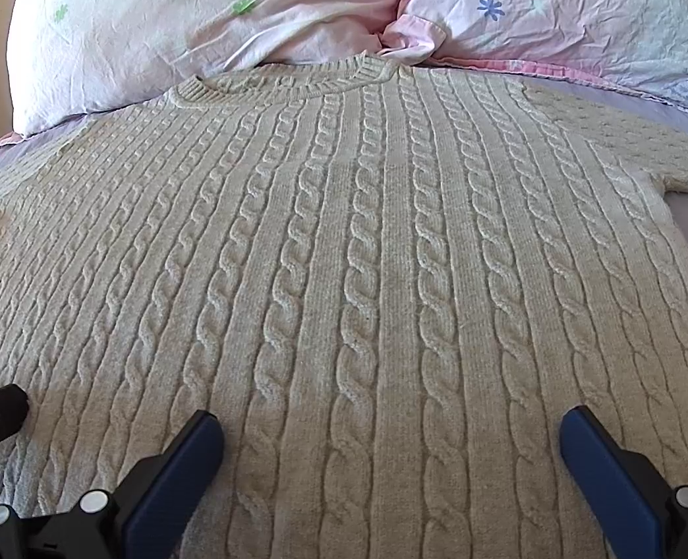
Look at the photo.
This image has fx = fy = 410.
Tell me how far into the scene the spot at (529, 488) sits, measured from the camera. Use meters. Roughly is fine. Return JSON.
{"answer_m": 0.09}
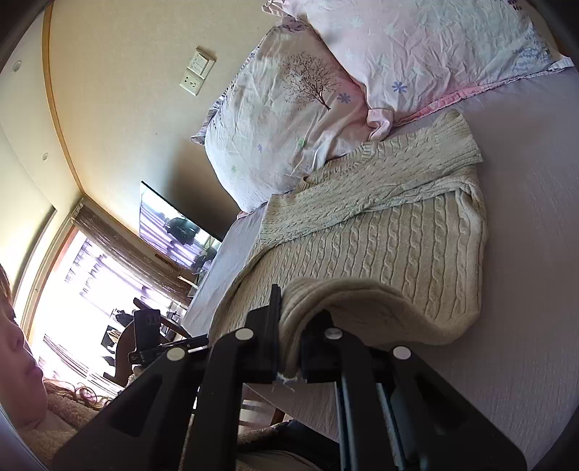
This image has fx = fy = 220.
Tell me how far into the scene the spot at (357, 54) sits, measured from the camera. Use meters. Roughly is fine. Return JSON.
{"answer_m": 0.26}
